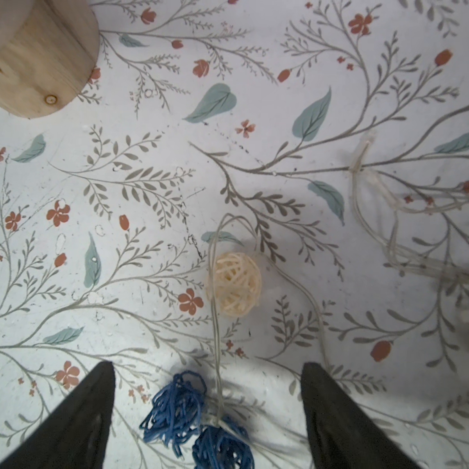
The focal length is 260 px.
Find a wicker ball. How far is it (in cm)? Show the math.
Pixel: (234, 284)
Edges: (237, 252), (237, 317)
Size in pixels = 317 - 252 = 65 px
True size ~ 3.4 cm
Depth = focal length * true size / size in pixels = 260 * 3.4 / 65 = 13.6 cm
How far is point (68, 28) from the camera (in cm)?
16.1
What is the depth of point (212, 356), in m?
0.150
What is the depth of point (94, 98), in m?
0.184
